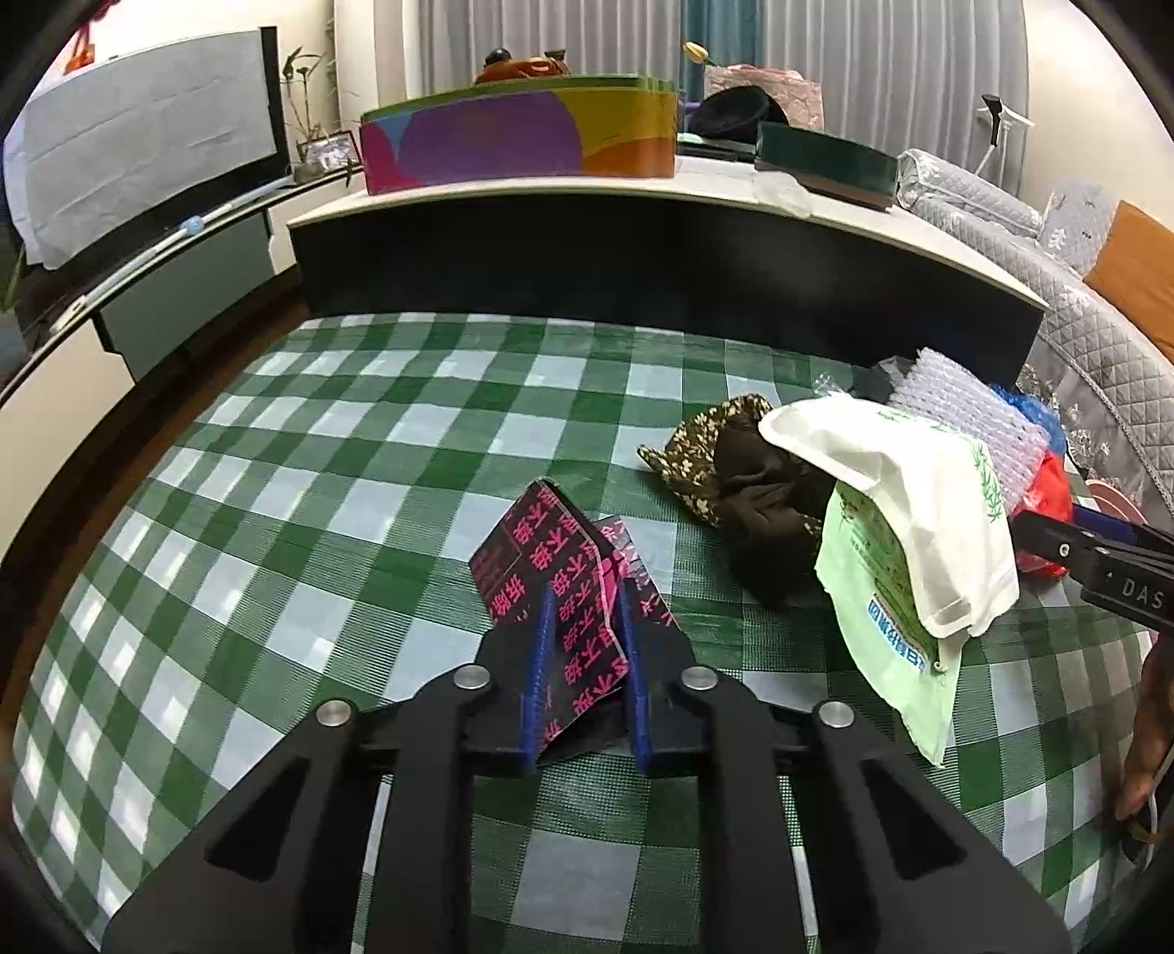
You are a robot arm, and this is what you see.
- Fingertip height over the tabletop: 24 millimetres
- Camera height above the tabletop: 142 millimetres
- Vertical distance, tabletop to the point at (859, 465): 56 millimetres
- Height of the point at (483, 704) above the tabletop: 62 millimetres
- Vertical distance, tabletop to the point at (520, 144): 127 millimetres
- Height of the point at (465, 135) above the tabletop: 138 millimetres
